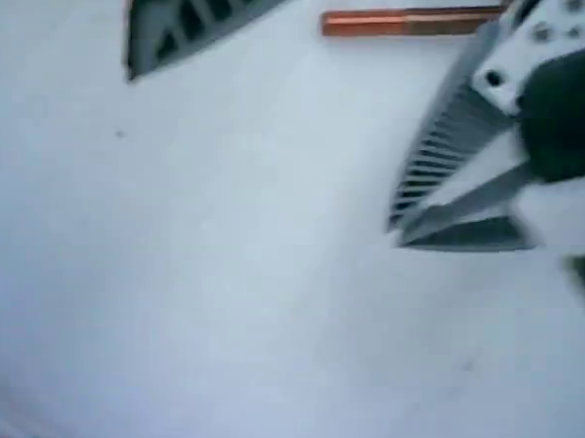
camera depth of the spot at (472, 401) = 28.8 cm
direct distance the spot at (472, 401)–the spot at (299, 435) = 11.4 cm
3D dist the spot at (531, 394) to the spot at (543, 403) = 0.9 cm
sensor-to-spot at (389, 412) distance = 28.6 cm
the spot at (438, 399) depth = 28.9 cm
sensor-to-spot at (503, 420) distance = 28.5 cm
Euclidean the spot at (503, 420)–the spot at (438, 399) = 4.3 cm
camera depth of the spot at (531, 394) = 29.0 cm
